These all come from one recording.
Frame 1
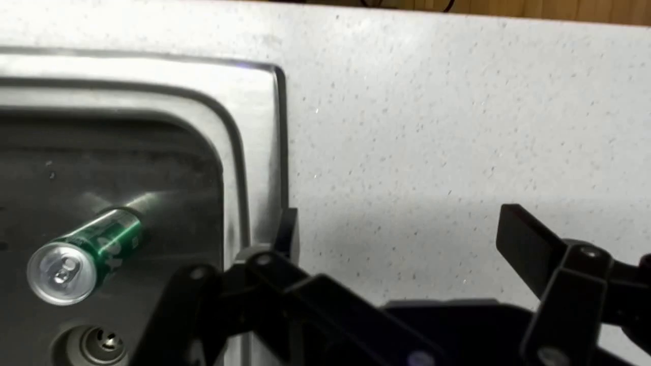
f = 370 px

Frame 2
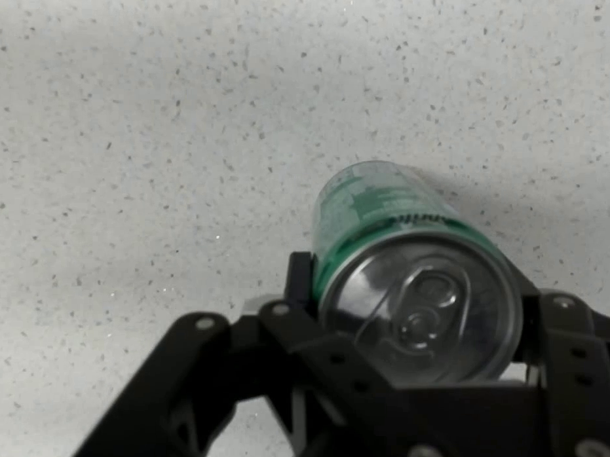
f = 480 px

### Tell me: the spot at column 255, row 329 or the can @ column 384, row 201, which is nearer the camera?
Looking at the spot at column 255, row 329 and the can @ column 384, row 201, the camera sits closer to the spot at column 255, row 329.

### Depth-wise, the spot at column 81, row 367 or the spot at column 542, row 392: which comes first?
When the spot at column 81, row 367 and the spot at column 542, row 392 are compared by distance to the camera, the closer is the spot at column 542, row 392.

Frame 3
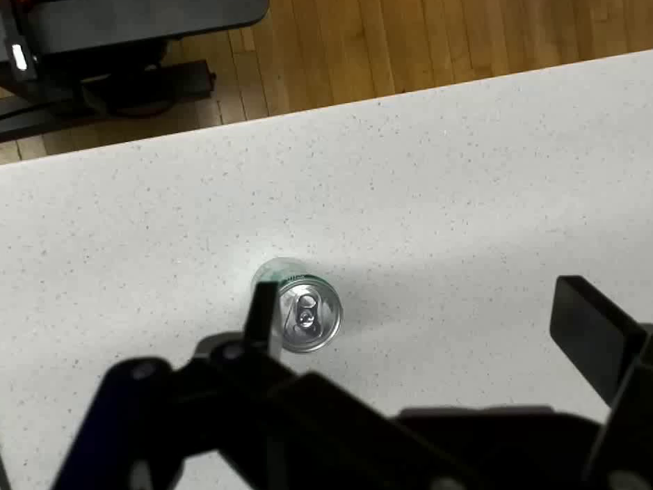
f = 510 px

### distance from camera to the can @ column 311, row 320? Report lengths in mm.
The estimated depth of the can @ column 311, row 320 from the camera is 363 millimeters.

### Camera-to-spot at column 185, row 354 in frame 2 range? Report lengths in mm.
Looking through the camera, the spot at column 185, row 354 in frame 2 is about 104 millimeters away.

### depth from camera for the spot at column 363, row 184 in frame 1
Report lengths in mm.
The range from the camera to the spot at column 363, row 184 in frame 1 is 290 millimeters.

